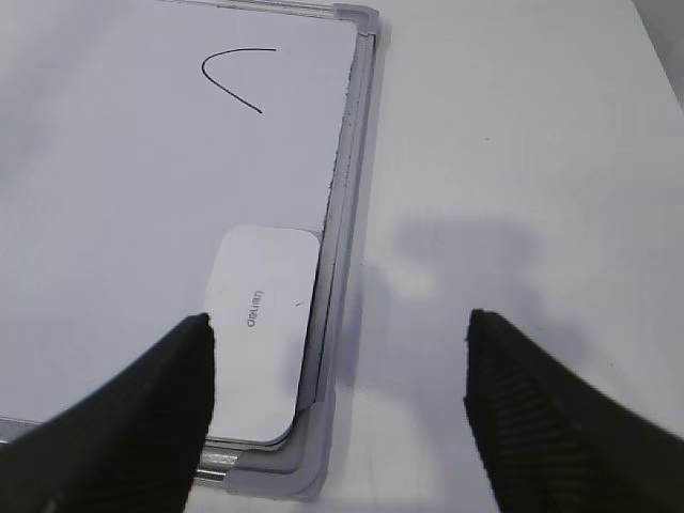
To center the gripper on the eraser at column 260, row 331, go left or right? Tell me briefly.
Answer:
The lateral correction needed for the eraser at column 260, row 331 is to the left.
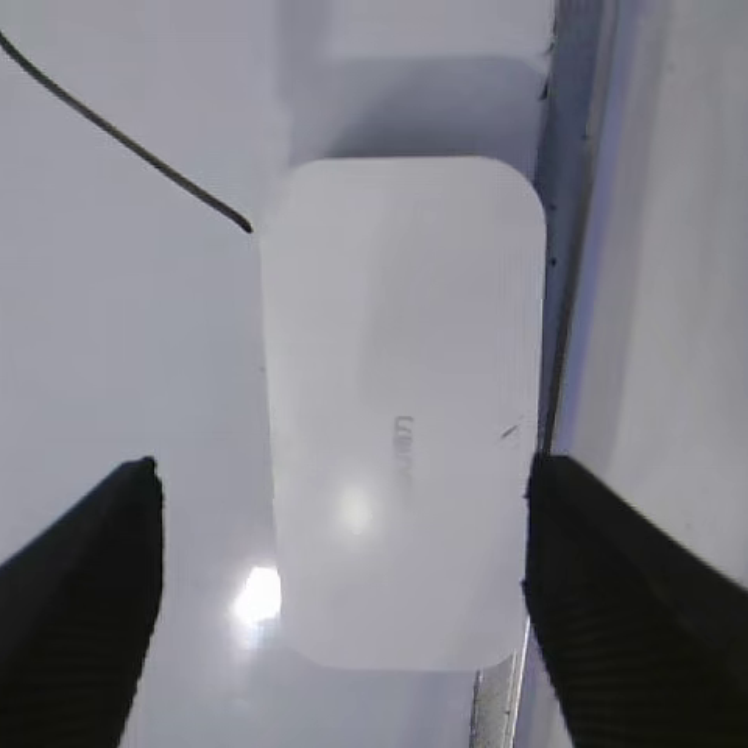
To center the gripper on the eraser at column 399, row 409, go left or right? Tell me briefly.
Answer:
The lateral correction needed for the eraser at column 399, row 409 is to the right.
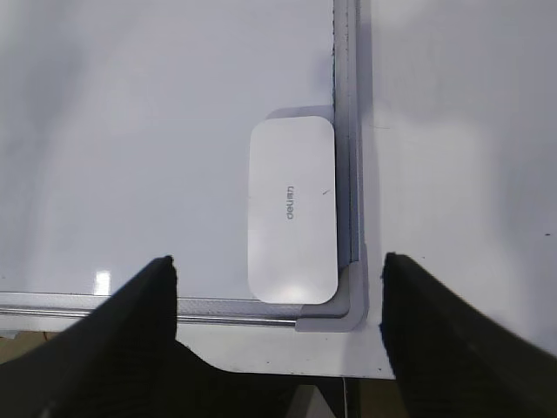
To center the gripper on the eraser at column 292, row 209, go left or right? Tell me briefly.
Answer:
The lateral correction needed for the eraser at column 292, row 209 is to the right.
